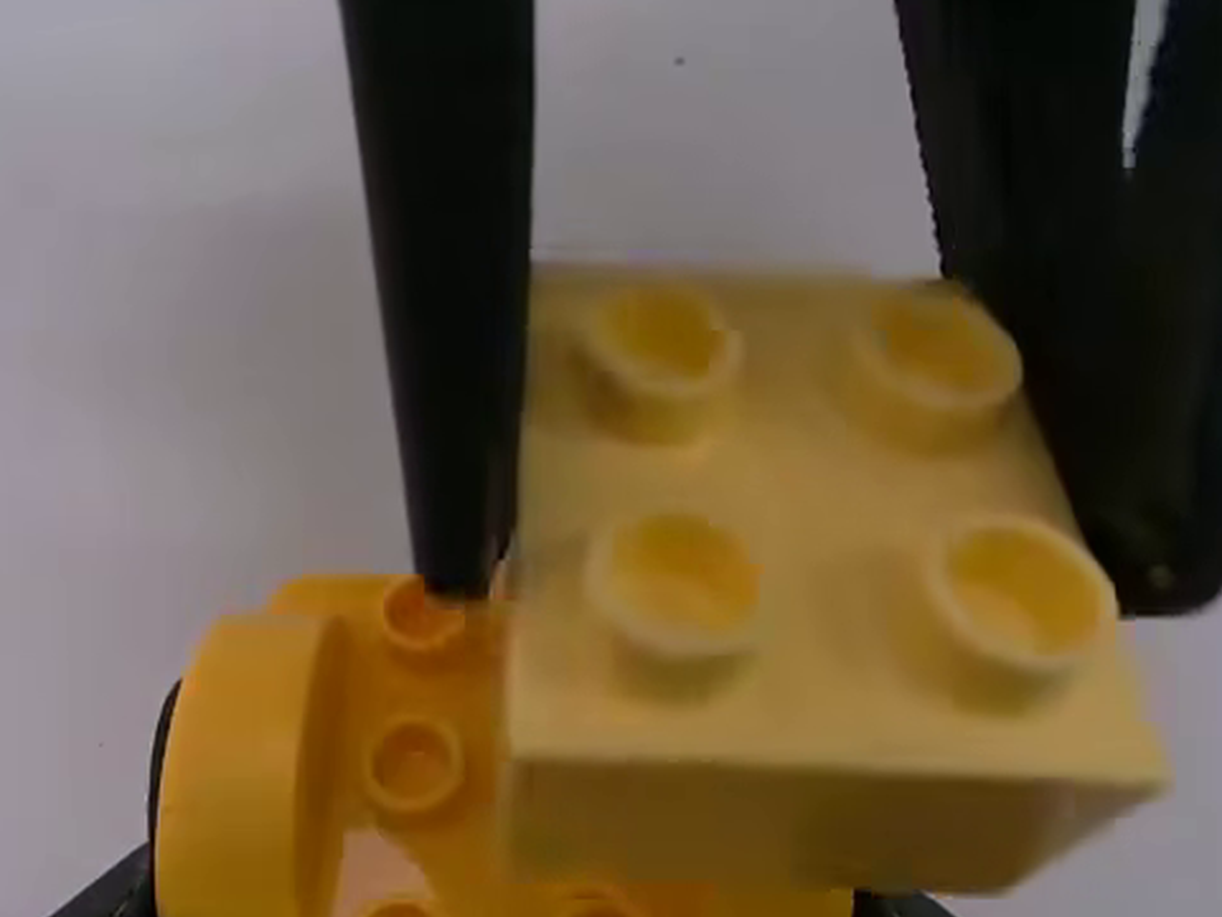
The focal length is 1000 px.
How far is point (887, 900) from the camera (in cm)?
7.5
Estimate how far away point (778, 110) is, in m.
0.198
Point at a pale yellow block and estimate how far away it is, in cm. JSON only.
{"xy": [852, 748], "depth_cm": 4.9}
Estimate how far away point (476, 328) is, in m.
0.053
